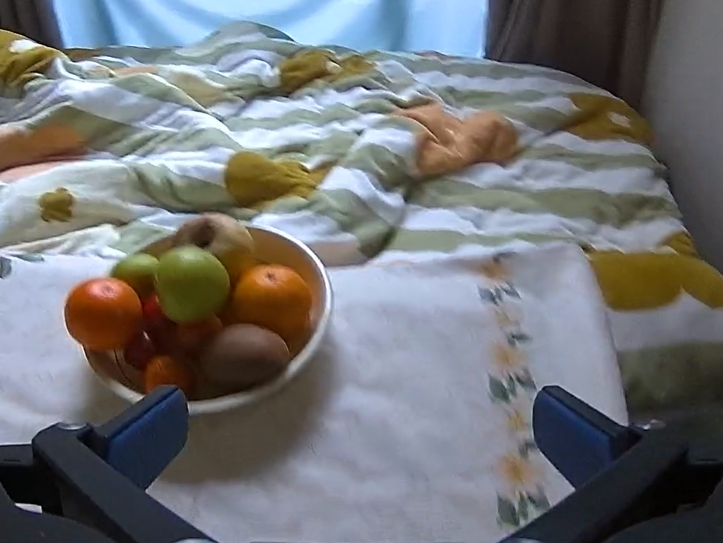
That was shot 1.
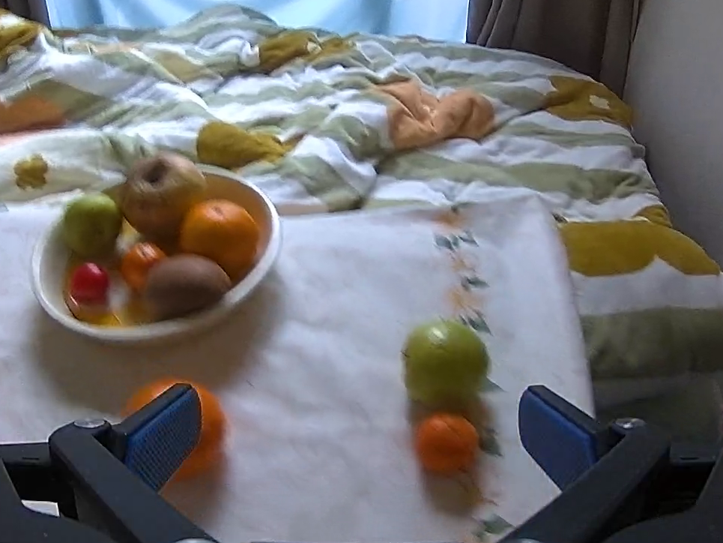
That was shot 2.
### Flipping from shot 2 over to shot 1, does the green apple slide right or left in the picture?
left

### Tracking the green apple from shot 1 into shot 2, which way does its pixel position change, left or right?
right

